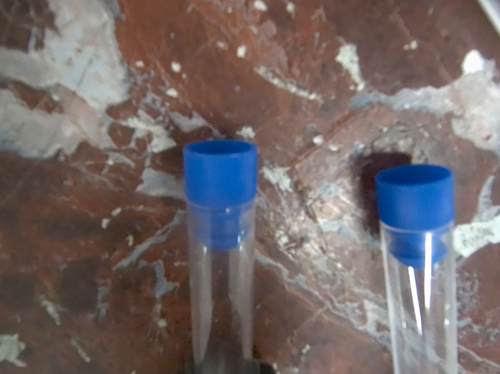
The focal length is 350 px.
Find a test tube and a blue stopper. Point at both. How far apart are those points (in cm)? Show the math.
Test tube: at (211, 252), depth ≈ 8.5 cm
Blue stopper: at (413, 187), depth ≈ 7.4 cm
Difference in the image plane ≈ 4.5 cm
Depth difference = 8.5 − 7.4 = 1.1 cm
Total distance = √(difference in the image plane² + depth difference²) = √(4.5² + 1.1²) = 4.6 cm
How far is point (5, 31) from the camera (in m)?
0.073
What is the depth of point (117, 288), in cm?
8.9
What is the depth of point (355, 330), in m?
0.098
